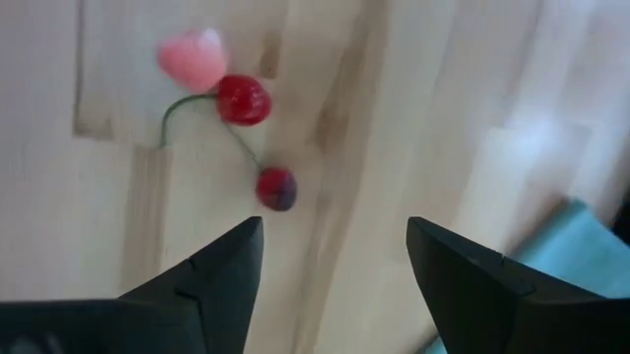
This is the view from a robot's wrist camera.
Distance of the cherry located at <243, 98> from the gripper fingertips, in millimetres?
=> 74 mm
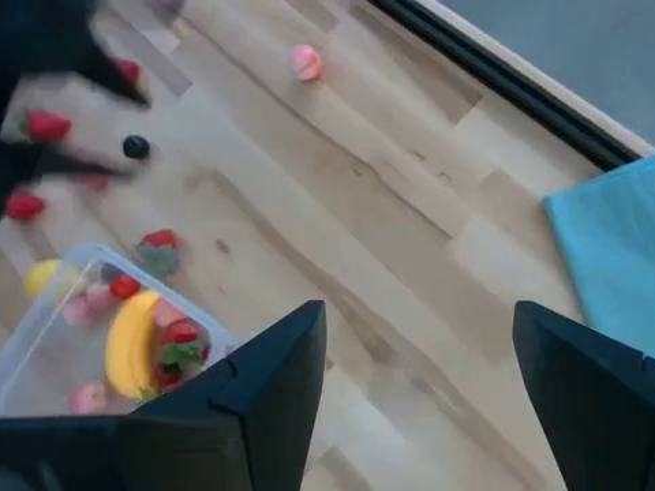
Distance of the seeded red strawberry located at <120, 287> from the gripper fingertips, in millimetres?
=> 395 mm
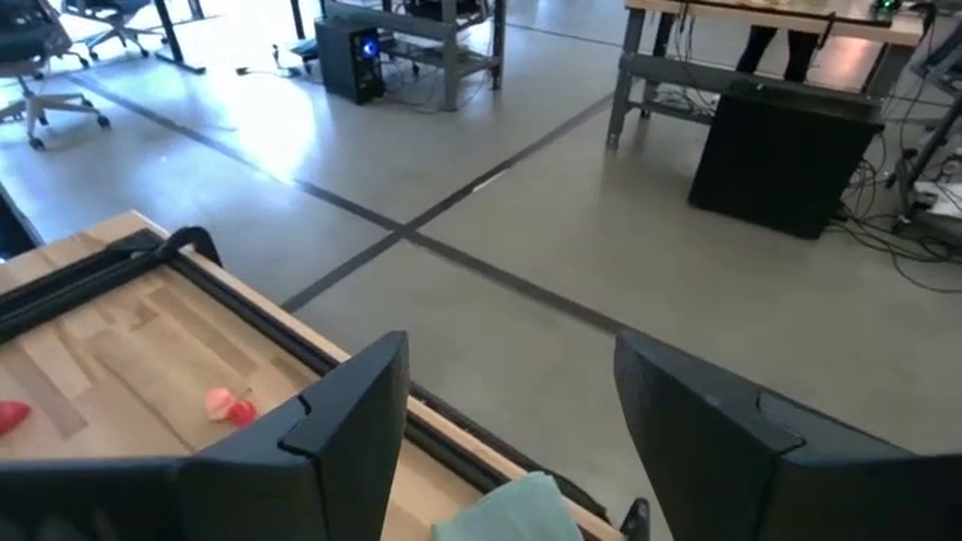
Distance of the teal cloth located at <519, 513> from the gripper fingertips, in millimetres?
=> 365 mm
